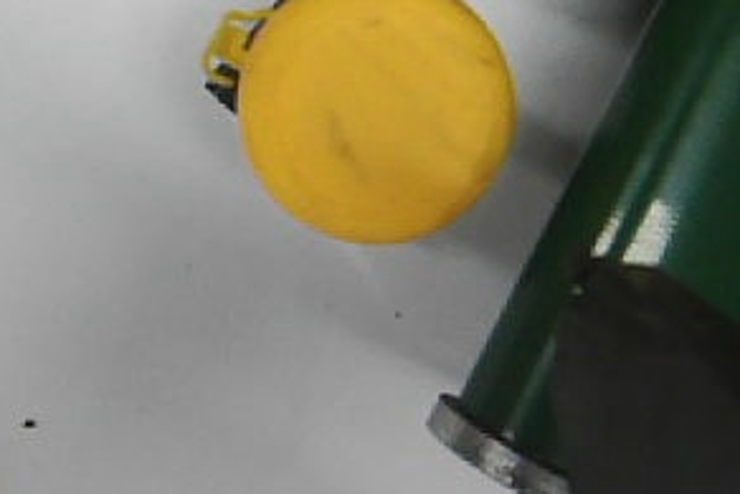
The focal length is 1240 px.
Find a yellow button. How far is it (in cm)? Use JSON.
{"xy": [376, 89], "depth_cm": 17.0}
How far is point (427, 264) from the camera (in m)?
0.247
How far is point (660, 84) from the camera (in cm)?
18.2
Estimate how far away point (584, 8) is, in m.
0.248
